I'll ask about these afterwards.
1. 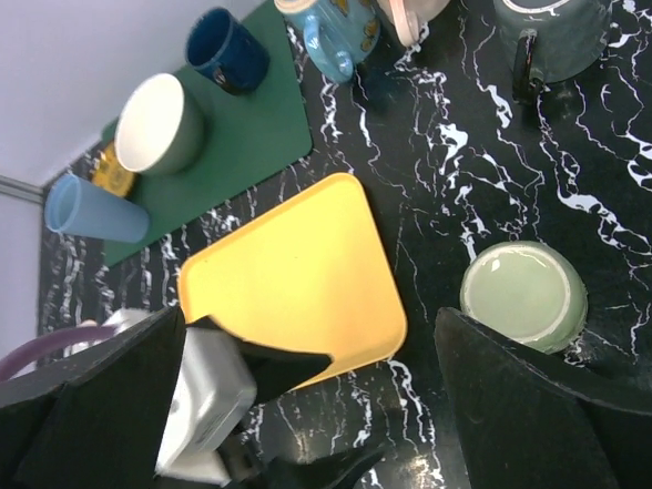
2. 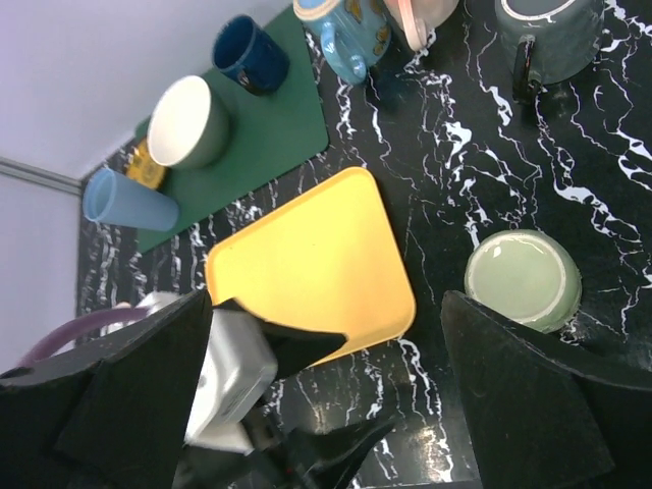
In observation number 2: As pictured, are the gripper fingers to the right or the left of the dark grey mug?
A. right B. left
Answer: B
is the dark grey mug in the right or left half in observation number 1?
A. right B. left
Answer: A
